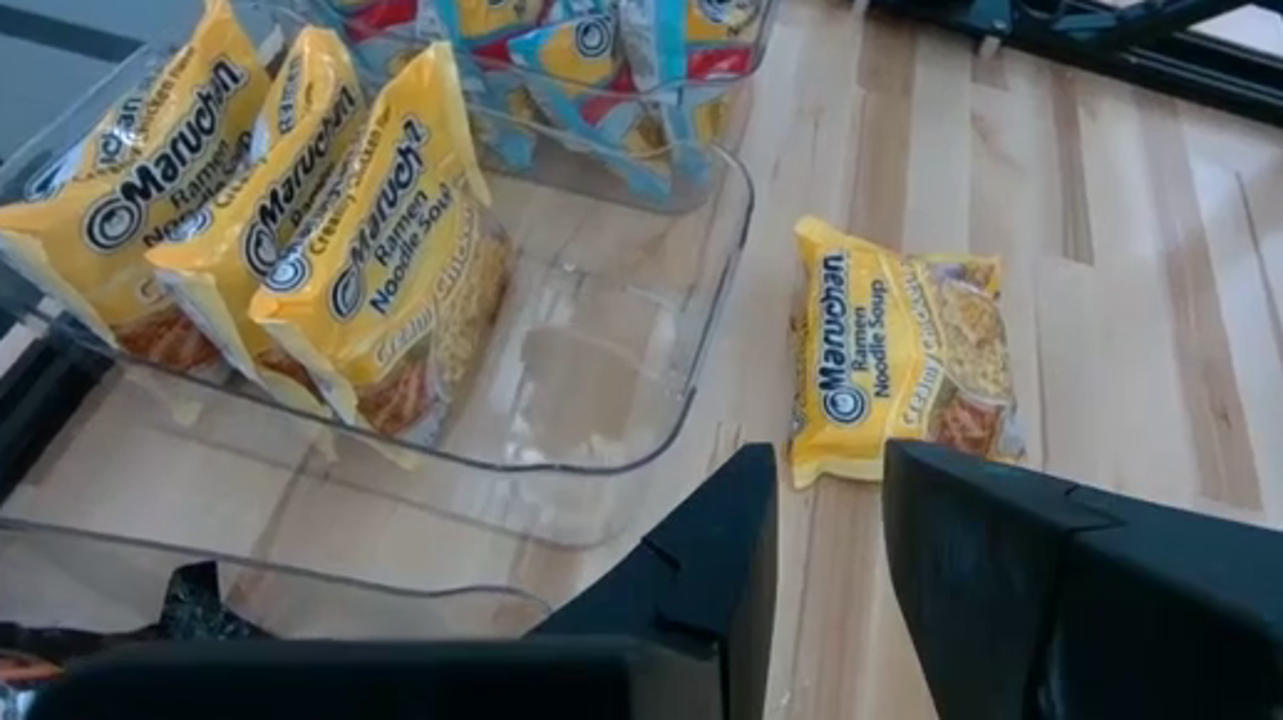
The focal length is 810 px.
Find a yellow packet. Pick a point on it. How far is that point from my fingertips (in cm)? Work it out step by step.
Where the fingertips would meet: at (829, 481), depth ≈ 11.0 cm
Yellow packet: at (904, 371), depth ≈ 40.8 cm
Forward = object depth − fingertip depth = 40.8 − 11.0 = 29.8 cm
Right of the fingertips ≈ 6.6 cm
Down from the fingertips ≈ -0.4 cm
Straight-line distance = √(forward² + right² + down²) = √(29.8² + 6.6² + (-0.4)²) = 30.5 cm
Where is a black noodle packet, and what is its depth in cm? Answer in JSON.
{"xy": [11, 656], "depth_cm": 22.4}
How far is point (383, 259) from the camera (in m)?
0.309
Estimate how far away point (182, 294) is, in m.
0.277
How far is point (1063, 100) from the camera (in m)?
0.629
